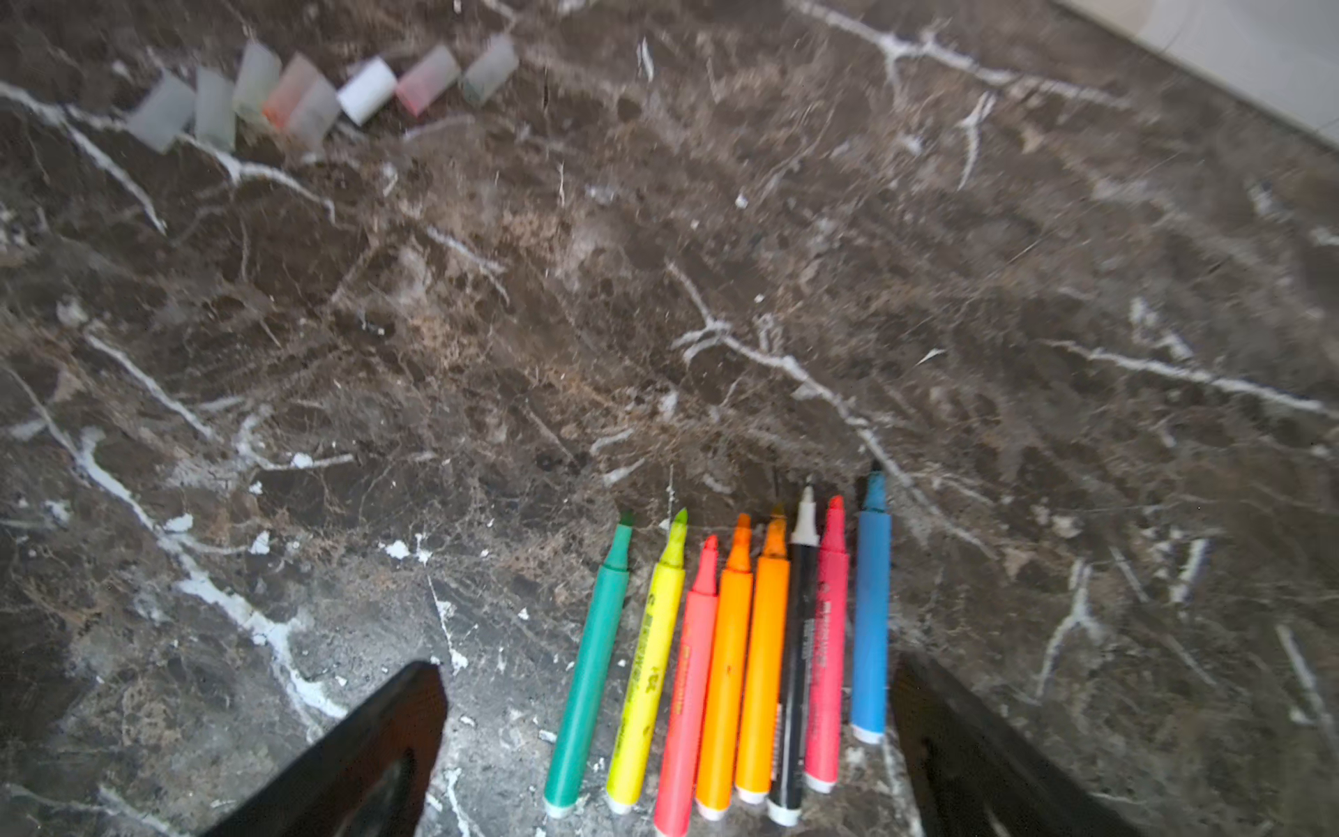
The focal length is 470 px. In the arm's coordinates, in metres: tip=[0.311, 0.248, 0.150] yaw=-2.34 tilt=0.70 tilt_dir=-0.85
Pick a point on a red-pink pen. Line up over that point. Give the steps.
Red-pink pen: pixel (699, 612)
Spot straight below the gripper: (650, 598)
Gap right in the picture ≈ 0.023 m
Gap up in the picture ≈ -0.005 m
Picture right, in the arm's axes = (cos(yaw), sin(yaw)) = (cos(-2.34), sin(-2.34)) = (-0.696, -0.718)
Picture up, in the arm's axes = (-sin(yaw), cos(yaw)) = (0.718, -0.696)
Move = gap right · picture right + gap up · picture up = 0.023 · (-0.696, -0.718) + (-0.005) · (0.718, -0.696) = (-0.020, -0.013) m
Target = tip + move = (0.311, 0.248) + (-0.020, -0.013) = (0.291, 0.235) m
Distance to move = √((-0.020)² + (-0.013)²) = 0.024 m
Lined up to begin with (within 0.02 m)? 0.024 ≥ 0.02, so no
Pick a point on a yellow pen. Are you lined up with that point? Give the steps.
Yellow pen: pixel (667, 579)
Spot straight below the gripper: (650, 598)
Gap right in the picture ≈ 0.007 m
Gap up in the picture ≈ 0.008 m
Picture right, in the arm's axes = (cos(yaw), sin(yaw)) = (cos(-2.34), sin(-2.34)) = (-0.696, -0.718)
Picture up, in the arm's axes = (-sin(yaw), cos(yaw)) = (0.718, -0.696)
Move = gap right · picture right + gap up · picture up = 0.007 · (-0.696, -0.718) + 0.008 · (0.718, -0.696) = (0.001, -0.011) m
Target = tip + move = (0.311, 0.248) + (0.001, -0.011) = (0.312, 0.237) m
Distance to move = √(0.001² + (-0.011)²) = 0.011 m
Lined up (within 0.02 m)? 0.011 < 0.02, so yes
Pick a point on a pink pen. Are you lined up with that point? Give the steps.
Pink pen: pixel (834, 562)
Spot straight below the gripper: (650, 598)
Gap right in the picture ≈ 0.089 m
Gap up in the picture ≈ 0.016 m
Picture right, in the arm's axes = (cos(yaw), sin(yaw)) = (cos(-2.34), sin(-2.34)) = (-0.696, -0.718)
Picture up, in the arm's axes = (-sin(yaw), cos(yaw)) = (0.718, -0.696)
Move = gap right · picture right + gap up · picture up = 0.089 · (-0.696, -0.718) + 0.016 · (0.718, -0.696) = (-0.050, -0.075) m
Target = tip + move = (0.311, 0.248) + (-0.050, -0.075) = (0.261, 0.173) m
Distance to move = √((-0.050)² + (-0.075)²) = 0.090 m
Lined up (within 0.02 m)? 0.090 ≥ 0.02, so no
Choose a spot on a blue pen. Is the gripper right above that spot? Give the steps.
Blue pen: pixel (876, 524)
Spot straight below the gripper: (650, 598)
Gap right in the picture ≈ 0.112 m
Gap up in the picture ≈ 0.033 m
Picture right, in the arm's axes = (cos(yaw), sin(yaw)) = (cos(-2.34), sin(-2.34)) = (-0.696, -0.718)
Picture up, in the arm's axes = (-sin(yaw), cos(yaw)) = (0.718, -0.696)
Move = gap right · picture right + gap up · picture up = 0.112 · (-0.696, -0.718) + 0.033 · (0.718, -0.696) = (-0.054, -0.103) m
Target = tip + move = (0.311, 0.248) + (-0.054, -0.103) = (0.257, 0.145) m
Distance to move = √((-0.054)² + (-0.103)²) = 0.116 m
Lined up (within 0.02 m)? 0.116 ≥ 0.02, so no
